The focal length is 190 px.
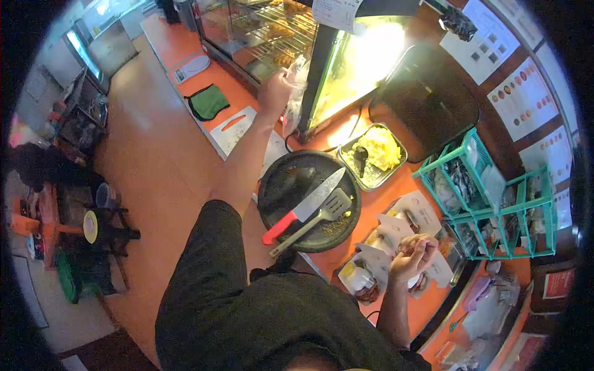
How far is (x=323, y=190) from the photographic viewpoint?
0.624 m

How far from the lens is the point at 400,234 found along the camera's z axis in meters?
0.549

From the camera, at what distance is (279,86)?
373 mm

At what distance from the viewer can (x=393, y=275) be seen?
32.5cm

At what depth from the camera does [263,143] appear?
0.389 metres

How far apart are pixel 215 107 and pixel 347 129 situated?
1.949 feet

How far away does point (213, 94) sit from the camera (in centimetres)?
73.4

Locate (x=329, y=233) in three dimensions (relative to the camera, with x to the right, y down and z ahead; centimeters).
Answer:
(11.4, 14.3, 61.0)

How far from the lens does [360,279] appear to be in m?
0.579

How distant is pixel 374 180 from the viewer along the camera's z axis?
2.324 feet

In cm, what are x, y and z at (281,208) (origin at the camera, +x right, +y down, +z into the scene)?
(-4.2, 5.7, 59.2)

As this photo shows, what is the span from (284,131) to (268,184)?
176 millimetres

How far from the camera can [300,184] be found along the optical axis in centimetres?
60.4

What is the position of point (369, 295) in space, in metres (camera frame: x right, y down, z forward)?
(0.268, 0.383, 0.569)
